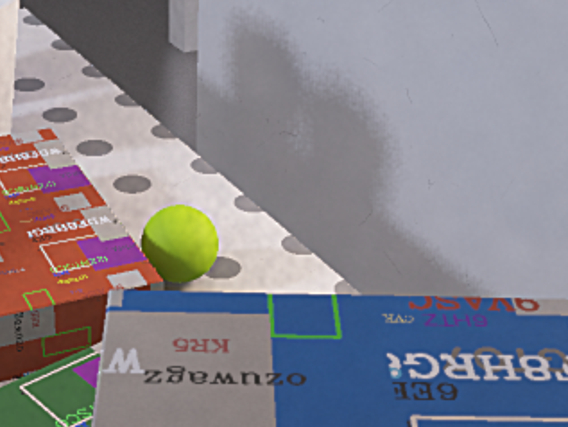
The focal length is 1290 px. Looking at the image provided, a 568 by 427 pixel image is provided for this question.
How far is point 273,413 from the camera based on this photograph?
0.29 m

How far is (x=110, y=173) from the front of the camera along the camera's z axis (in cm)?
82.0

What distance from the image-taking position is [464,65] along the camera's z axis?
860mm

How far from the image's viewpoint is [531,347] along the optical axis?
31.8 centimetres

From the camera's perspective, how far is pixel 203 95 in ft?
3.91
